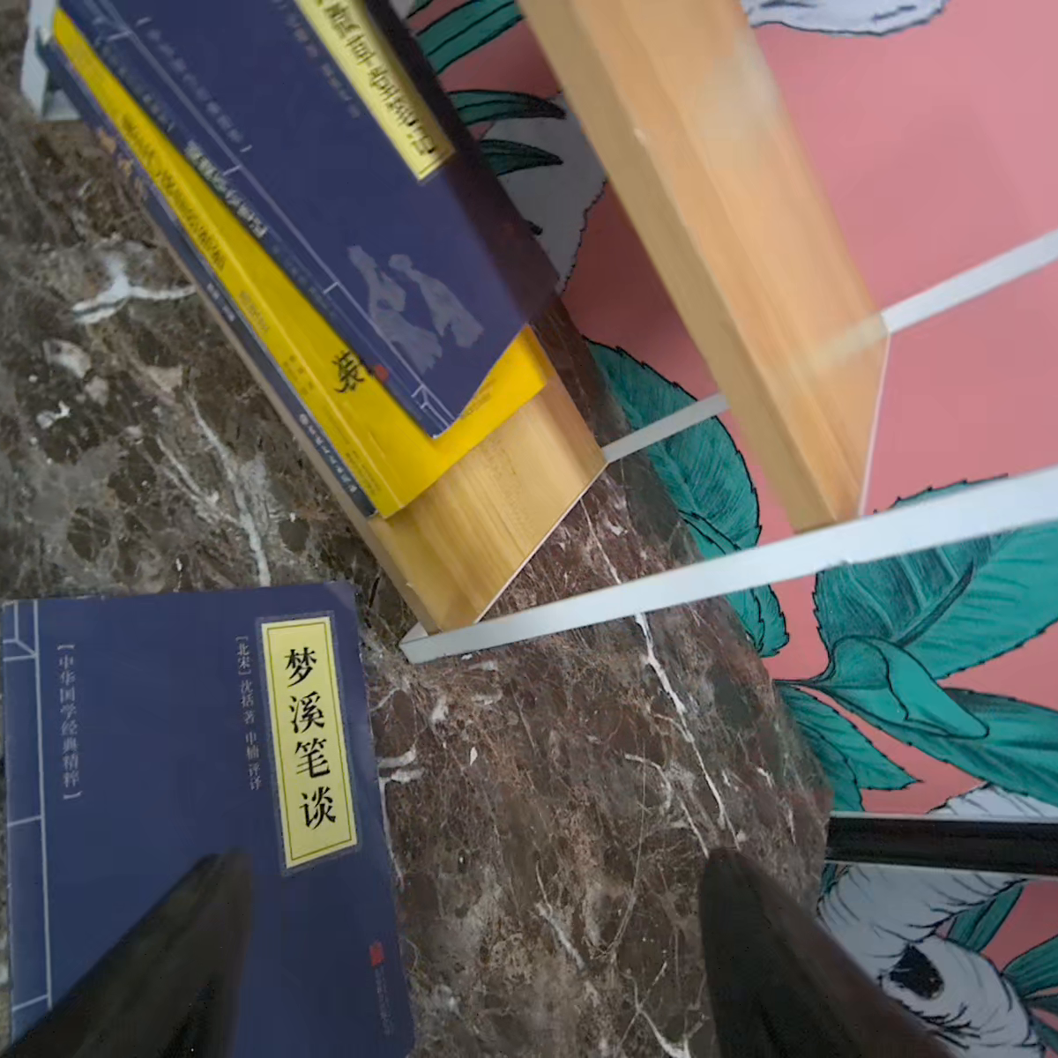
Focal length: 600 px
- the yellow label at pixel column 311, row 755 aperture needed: 29 millimeters
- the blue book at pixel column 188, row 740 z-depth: 226 millimeters
